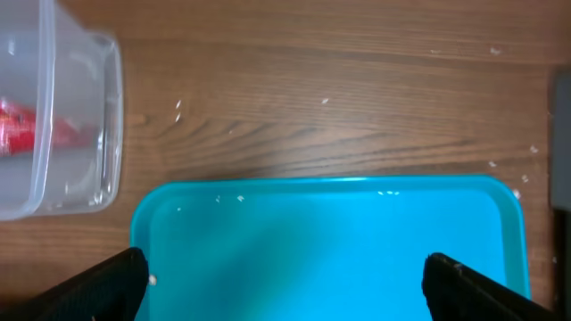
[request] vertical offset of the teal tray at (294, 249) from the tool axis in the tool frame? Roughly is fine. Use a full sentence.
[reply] In the gripper's own frame, the vertical correction needed to align with the teal tray at (294, 249) is 0.15 m down.
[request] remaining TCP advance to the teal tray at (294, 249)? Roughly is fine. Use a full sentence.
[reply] The teal tray lies ahead of the gripper tips, along the gripper axis, by 0.16 m.
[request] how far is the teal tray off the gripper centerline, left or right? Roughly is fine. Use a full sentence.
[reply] The left/right gap between the gripper fingers and the teal tray measures 0.01 m right.
